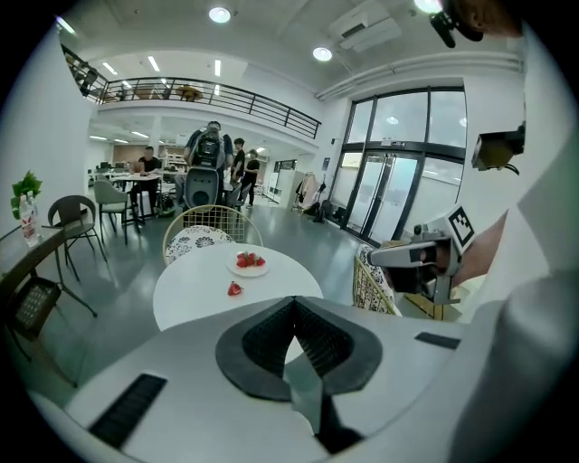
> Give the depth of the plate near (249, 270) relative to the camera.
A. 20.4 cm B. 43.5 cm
B
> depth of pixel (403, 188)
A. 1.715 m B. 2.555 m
B
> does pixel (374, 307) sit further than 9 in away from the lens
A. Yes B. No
A
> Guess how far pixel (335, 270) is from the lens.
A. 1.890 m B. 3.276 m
A
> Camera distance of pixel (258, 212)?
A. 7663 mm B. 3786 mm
B
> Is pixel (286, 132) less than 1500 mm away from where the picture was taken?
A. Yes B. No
B
